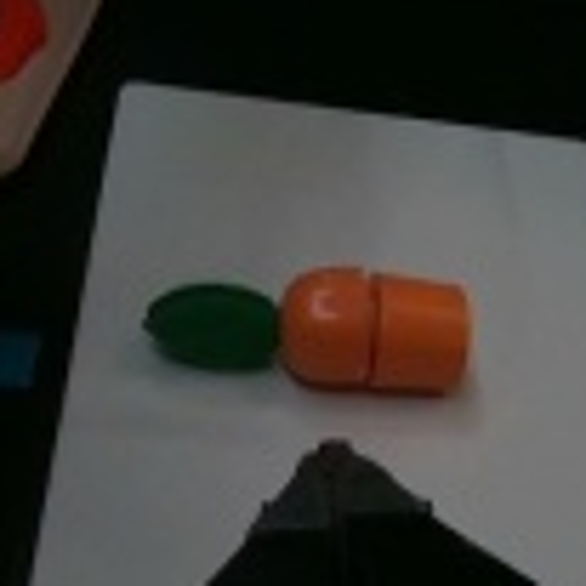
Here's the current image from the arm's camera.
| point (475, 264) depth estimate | 45 cm |
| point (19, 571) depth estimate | 32 cm |
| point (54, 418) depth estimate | 37 cm |
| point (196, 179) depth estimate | 47 cm |
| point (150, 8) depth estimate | 58 cm |
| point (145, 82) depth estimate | 53 cm |
